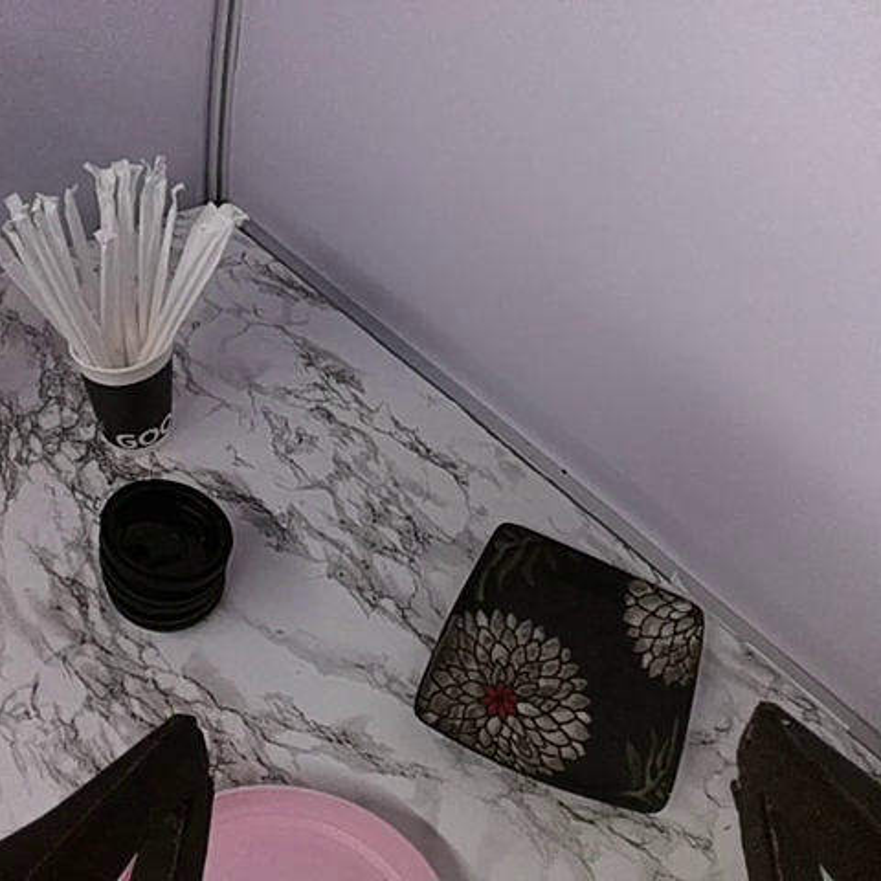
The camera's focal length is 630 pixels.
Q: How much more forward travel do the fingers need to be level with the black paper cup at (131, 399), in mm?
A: ~349 mm.
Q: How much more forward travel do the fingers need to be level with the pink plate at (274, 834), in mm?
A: ~120 mm.
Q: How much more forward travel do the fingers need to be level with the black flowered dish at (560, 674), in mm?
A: ~259 mm.
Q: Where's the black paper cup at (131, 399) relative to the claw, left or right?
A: Left.
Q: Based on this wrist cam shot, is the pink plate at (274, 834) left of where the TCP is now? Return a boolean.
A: True
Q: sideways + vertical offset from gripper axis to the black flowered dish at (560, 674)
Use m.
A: Right 0.067 m / down 0.264 m.
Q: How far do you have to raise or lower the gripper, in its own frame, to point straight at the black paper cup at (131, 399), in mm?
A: Down 79 mm.
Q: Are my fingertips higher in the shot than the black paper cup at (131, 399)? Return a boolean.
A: False.
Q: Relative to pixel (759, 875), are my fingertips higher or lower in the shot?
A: Higher.
